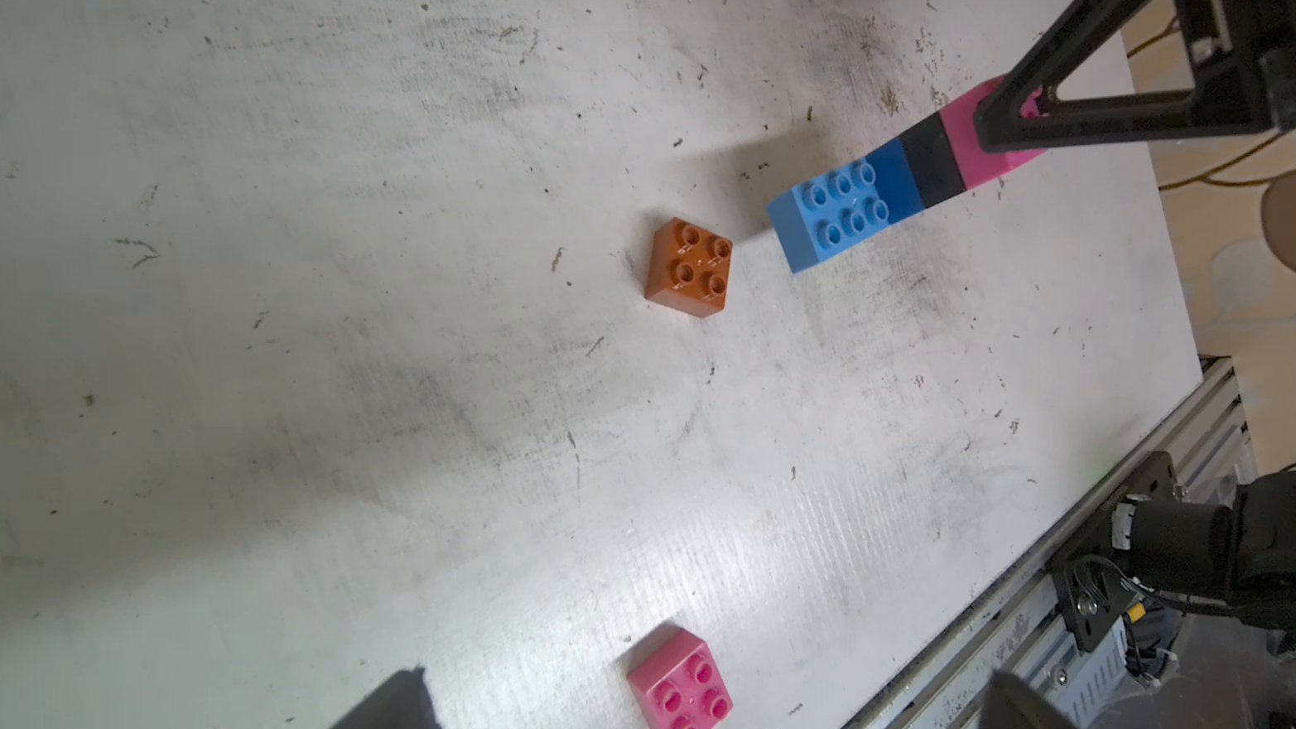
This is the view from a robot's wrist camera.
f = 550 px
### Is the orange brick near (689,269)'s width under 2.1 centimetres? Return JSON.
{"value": false}

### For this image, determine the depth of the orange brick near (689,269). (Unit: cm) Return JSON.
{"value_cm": 23.8}

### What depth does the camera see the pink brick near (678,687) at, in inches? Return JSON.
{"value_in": 8.8}

